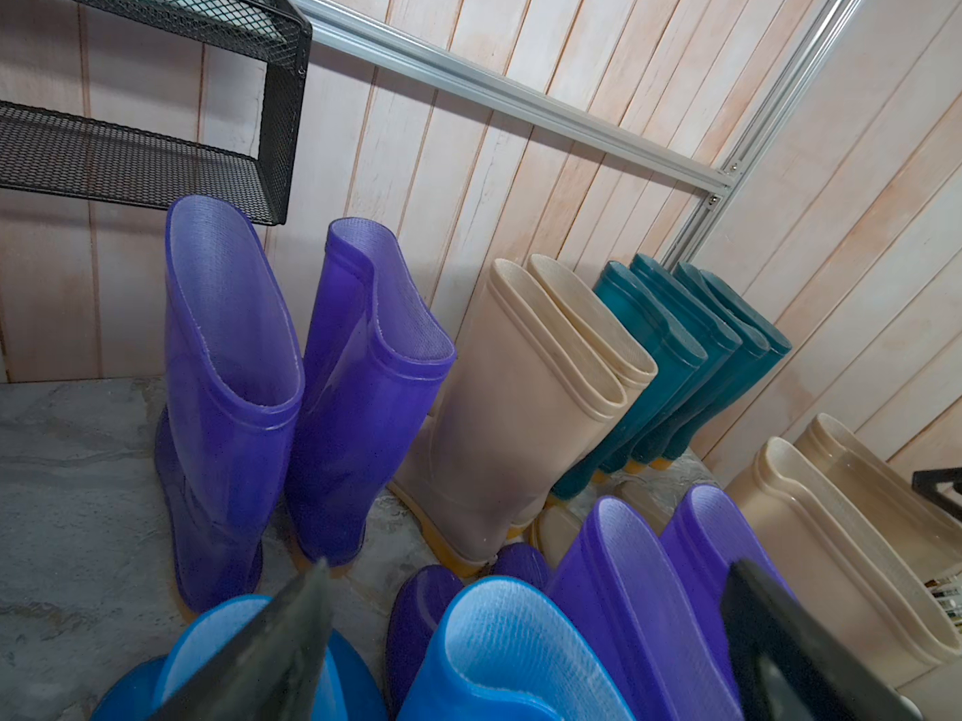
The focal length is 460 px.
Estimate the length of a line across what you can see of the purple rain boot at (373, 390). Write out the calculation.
True span ≈ 26.3 cm
Edges: (339, 567), (400, 250)
Span in pixels = sqrt((400 - 339)^2 + (567 - 250)^2) = 323 px
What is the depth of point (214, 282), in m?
0.24
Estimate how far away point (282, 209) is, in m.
0.33
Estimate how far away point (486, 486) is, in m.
0.40
